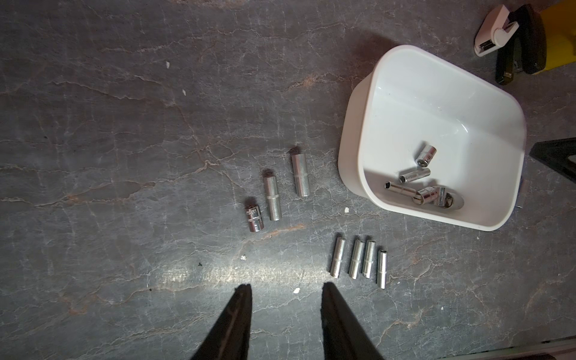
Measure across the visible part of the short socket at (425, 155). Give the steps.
True size: about 3.2 cm
Edges: (420, 166), (431, 146)
Size in the image = sqrt((431 - 420)^2 + (166 - 146)^2) = 23 px
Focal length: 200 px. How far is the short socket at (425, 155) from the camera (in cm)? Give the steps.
Distance = focal length * true size / size in the image = 200 * 3.2 / 23 = 27.8 cm
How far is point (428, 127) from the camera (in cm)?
29.9
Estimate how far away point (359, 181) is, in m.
0.20
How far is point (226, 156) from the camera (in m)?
0.23
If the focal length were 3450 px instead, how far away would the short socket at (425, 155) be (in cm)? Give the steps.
Distance = focal length * true size / size in the image = 3450 * 3.2 / 23 = 480.0 cm
